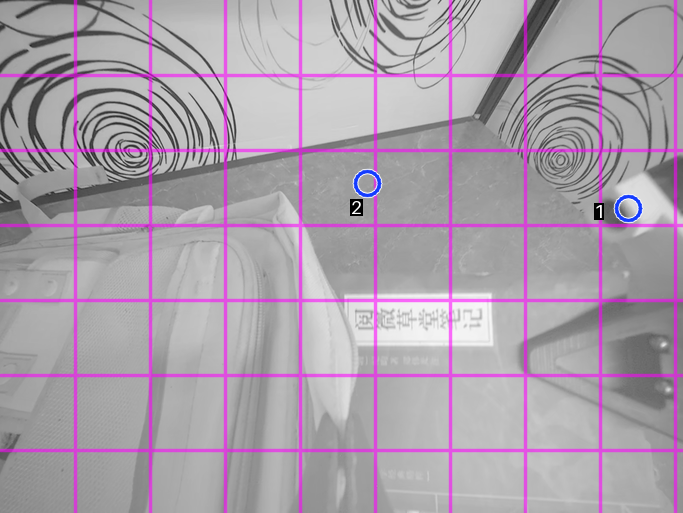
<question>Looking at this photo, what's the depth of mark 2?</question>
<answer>50.0 centimeters</answer>
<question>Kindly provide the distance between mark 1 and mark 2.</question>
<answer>38.0 centimeters</answer>
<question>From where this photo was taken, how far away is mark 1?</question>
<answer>14.6 centimeters</answer>
